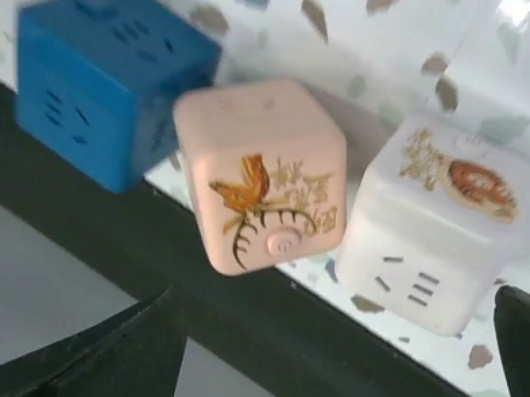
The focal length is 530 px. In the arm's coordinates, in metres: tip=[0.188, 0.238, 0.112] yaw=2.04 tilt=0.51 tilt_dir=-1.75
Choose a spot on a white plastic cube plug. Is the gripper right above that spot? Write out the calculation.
White plastic cube plug: at (440, 209)
Going straight down, the gripper lands at: (390, 224)
Gap right in the image ≈ 0.015 m
Gap up in the image ≈ 0.008 m
Image right, in the arm's axes = (cos(yaw), sin(yaw)) = (cos(2.04), sin(2.04)) = (-0.452, 0.892)
Image up, in the arm's axes = (-sin(yaw), cos(yaw)) = (-0.892, -0.452)
Move = gap right × image right + gap up × image up = 0.015 × (-0.452, 0.892) + 0.008 × (-0.892, -0.452) = (-0.014, 0.010) m
New position = tip + move = (0.188, 0.238) + (-0.014, 0.010) = (0.174, 0.248) m
Distance to move = √((-0.014)² + 0.010²) = 0.017 m
Lined up (within 0.02 m)? 0.017 < 0.02, so yes
